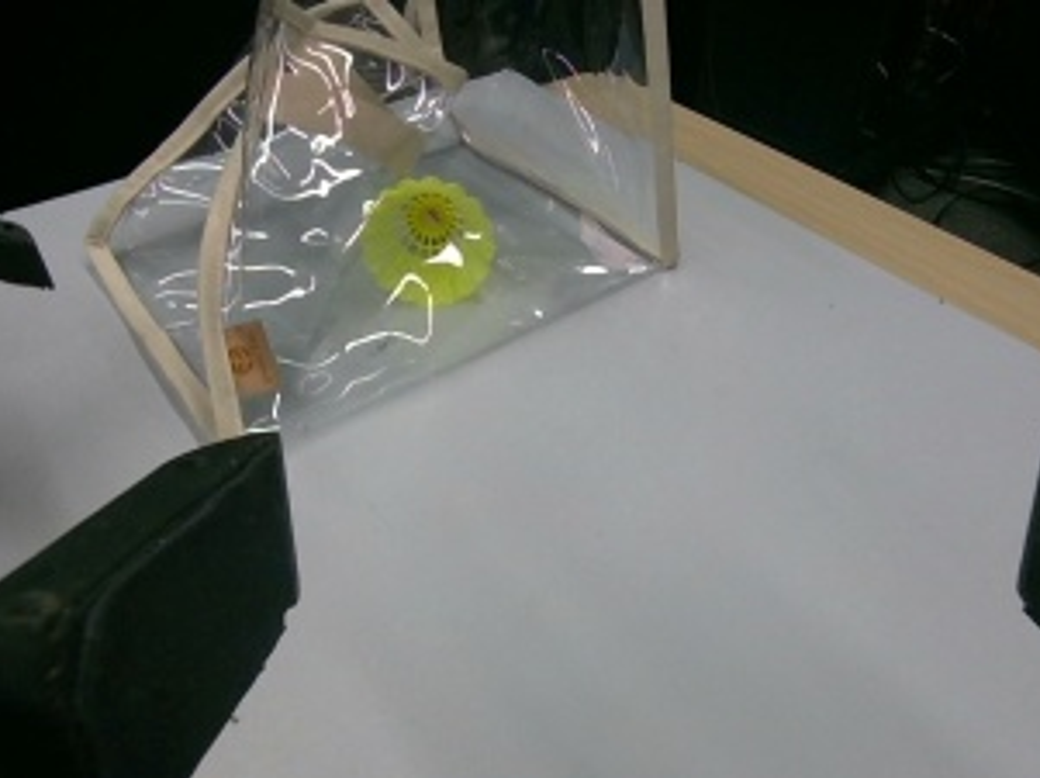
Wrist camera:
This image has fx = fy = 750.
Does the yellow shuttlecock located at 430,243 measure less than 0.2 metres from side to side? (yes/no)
yes

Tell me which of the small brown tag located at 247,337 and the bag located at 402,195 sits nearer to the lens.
the small brown tag

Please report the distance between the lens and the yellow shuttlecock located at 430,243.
It's roughly 0.379 metres from the lens.

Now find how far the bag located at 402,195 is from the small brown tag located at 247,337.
Best guess: 0.105 metres.

